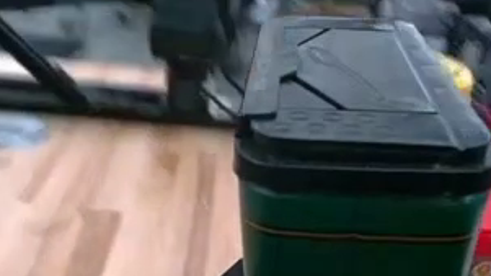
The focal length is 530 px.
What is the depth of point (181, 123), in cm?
70.6
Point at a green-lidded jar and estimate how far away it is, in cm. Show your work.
Location: (366, 152)
Opposite edges: (245, 249), (472, 249)
Apparent size = 472 − 245 = 227 px
Actual size ≈ 2.8 cm
Depth = focal length × actual size ÷ apparent size = 530 × 2.8 ÷ 227 = 6.5 cm
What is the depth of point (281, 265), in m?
0.066
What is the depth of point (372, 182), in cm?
6.0
